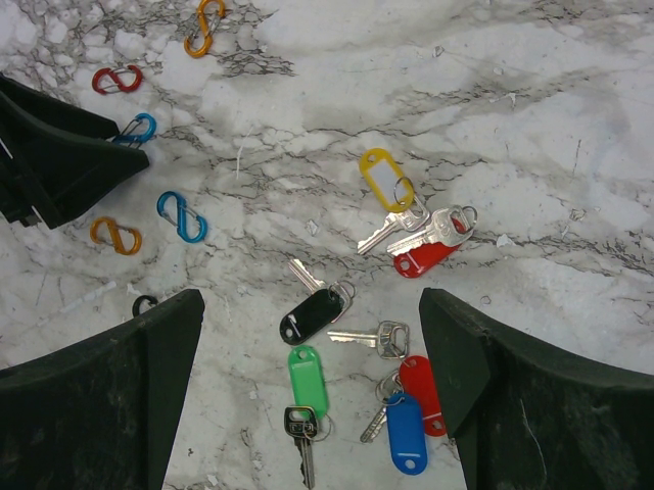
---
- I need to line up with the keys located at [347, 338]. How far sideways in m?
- About 0.020 m right.
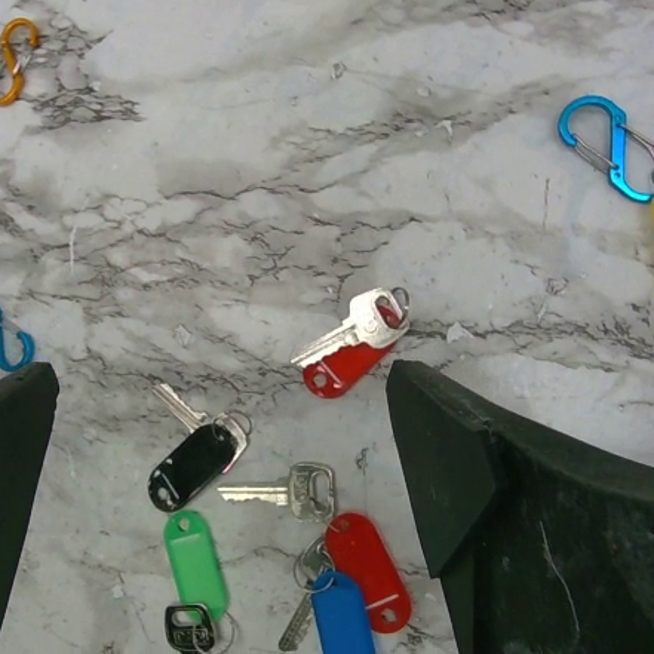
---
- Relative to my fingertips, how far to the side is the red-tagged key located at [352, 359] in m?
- It's 0.053 m right.
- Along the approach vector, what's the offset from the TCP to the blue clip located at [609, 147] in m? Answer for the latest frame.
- About 0.113 m.
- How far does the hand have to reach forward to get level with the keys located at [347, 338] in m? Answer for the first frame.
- The keys located at [347, 338]: 0.040 m.
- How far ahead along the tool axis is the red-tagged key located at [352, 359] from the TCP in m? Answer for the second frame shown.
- It's 0.058 m.
